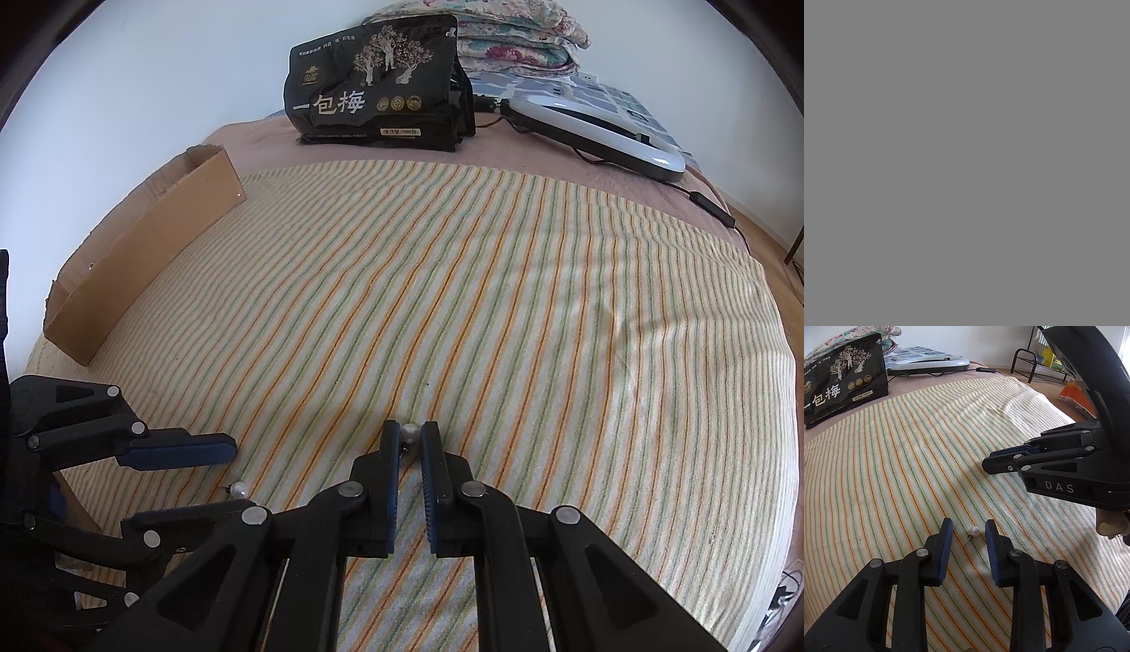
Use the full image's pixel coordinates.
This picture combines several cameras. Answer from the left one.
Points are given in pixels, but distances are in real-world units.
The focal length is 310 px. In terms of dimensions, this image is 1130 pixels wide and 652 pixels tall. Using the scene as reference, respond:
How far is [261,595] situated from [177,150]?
31.14 inches

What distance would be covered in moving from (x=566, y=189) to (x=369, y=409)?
220 millimetres

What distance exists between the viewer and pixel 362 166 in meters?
0.247

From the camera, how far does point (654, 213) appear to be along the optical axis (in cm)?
17.8

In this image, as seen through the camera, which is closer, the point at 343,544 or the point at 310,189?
the point at 343,544

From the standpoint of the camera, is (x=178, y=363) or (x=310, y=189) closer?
(x=178, y=363)

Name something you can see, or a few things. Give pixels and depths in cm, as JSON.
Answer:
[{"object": "black snack bag", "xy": [377, 95], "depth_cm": 24.4}, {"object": "cardboard box", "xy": [146, 261], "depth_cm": 20.1}]

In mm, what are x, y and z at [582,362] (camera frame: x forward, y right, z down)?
(126, 82, 6)

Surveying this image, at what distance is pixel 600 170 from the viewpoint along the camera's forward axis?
224mm

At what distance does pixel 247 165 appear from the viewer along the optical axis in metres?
0.329

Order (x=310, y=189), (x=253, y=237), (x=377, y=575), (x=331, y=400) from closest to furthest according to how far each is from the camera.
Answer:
1. (x=377, y=575)
2. (x=331, y=400)
3. (x=253, y=237)
4. (x=310, y=189)

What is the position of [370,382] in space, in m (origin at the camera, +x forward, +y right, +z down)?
(0.137, -0.015, 0.015)

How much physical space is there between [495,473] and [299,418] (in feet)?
0.286

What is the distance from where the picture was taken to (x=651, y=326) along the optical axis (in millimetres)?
129

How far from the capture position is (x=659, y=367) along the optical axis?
117 mm

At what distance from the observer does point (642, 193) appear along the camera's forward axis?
0.662ft

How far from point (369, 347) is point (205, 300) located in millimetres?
134

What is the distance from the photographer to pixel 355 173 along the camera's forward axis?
24.4cm
